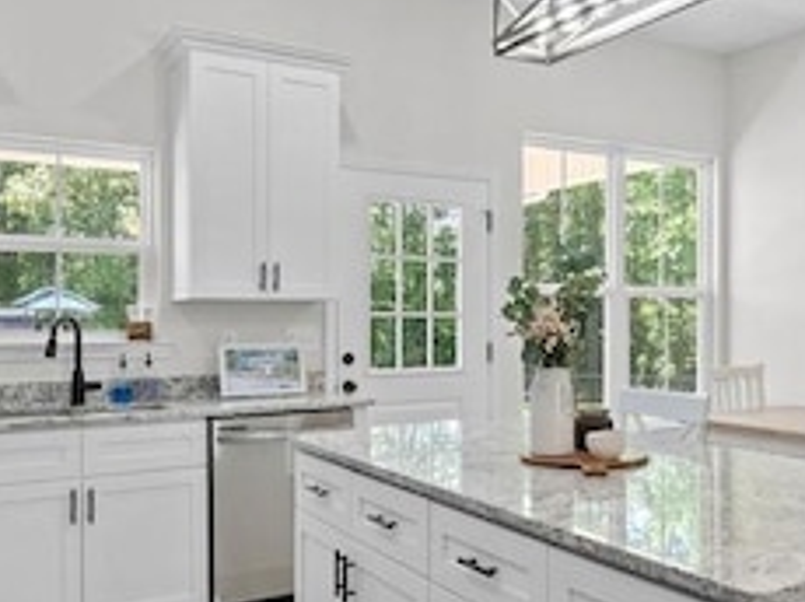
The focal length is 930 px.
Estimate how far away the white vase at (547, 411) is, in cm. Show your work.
Edges: (550, 367), (550, 457)
True span ~ 24.1 cm
Span in the image = 457 - 367 = 90 px
Distance from the camera = focal length * true span / span in the image = 930 * 24.1 / 90 = 249.0 cm
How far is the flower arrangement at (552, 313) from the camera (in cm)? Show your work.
Edges: (574, 266), (574, 368)
True span ~ 27.1 cm
Span in the image = 368 - 266 = 102 px
Distance from the camera = focal length * true span / span in the image = 930 * 27.1 / 102 = 247.1 cm
